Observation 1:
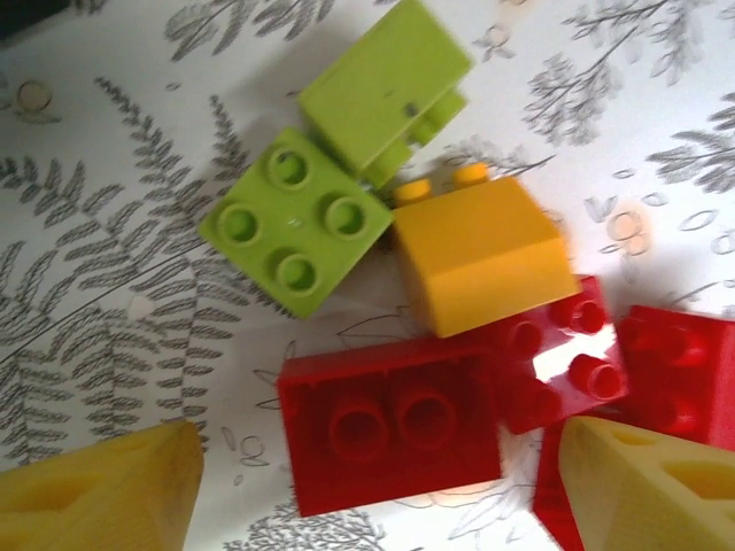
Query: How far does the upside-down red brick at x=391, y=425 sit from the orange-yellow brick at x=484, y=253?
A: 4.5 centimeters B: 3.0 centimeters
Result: A: 4.5 centimeters
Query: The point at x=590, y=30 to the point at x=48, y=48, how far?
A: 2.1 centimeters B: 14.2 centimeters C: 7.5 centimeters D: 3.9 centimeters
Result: B: 14.2 centimeters
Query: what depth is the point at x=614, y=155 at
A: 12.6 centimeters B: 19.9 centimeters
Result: A: 12.6 centimeters
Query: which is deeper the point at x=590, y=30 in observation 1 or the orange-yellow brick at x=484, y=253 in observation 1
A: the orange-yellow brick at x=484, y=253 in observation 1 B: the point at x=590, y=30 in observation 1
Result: B: the point at x=590, y=30 in observation 1
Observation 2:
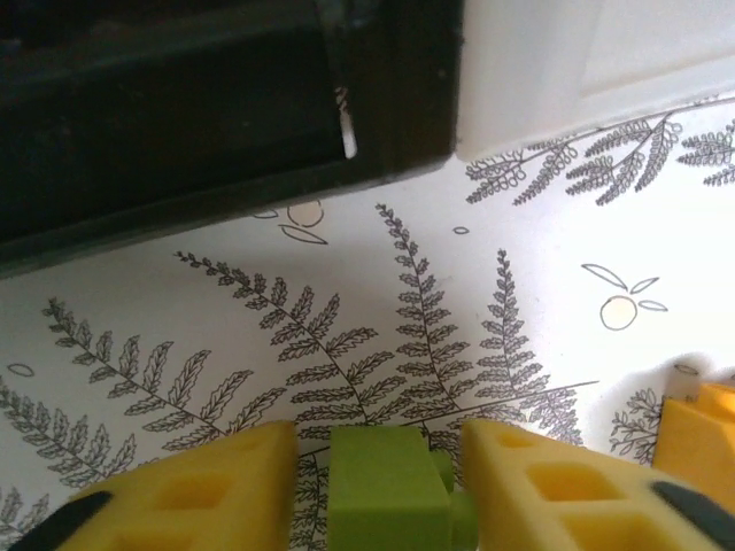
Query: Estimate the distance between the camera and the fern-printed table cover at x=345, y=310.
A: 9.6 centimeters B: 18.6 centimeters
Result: A: 9.6 centimeters
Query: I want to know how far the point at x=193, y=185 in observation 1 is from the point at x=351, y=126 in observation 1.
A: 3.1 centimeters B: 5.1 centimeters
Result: B: 5.1 centimeters
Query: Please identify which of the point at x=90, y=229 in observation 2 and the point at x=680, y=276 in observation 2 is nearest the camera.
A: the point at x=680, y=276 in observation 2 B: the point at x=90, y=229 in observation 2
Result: B: the point at x=90, y=229 in observation 2
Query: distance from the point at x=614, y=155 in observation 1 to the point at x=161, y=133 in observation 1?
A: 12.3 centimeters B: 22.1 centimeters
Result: A: 12.3 centimeters
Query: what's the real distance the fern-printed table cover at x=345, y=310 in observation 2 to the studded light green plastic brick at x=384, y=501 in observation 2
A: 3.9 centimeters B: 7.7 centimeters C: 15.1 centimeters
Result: A: 3.9 centimeters
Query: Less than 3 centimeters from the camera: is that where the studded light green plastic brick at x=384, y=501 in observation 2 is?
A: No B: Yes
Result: A: No
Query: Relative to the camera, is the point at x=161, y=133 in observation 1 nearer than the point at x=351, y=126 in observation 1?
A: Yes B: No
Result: B: No
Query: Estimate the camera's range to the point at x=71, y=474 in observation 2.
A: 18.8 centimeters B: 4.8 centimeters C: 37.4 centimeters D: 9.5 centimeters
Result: D: 9.5 centimeters
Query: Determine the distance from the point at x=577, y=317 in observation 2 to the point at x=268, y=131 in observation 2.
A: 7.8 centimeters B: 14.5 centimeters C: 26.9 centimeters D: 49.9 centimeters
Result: A: 7.8 centimeters
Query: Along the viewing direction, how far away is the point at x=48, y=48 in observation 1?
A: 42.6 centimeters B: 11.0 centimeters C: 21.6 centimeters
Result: B: 11.0 centimeters
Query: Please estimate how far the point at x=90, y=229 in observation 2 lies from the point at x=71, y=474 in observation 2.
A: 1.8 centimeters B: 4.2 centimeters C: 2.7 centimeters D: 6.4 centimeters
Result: D: 6.4 centimeters
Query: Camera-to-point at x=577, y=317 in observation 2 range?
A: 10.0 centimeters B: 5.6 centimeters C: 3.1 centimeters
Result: A: 10.0 centimeters
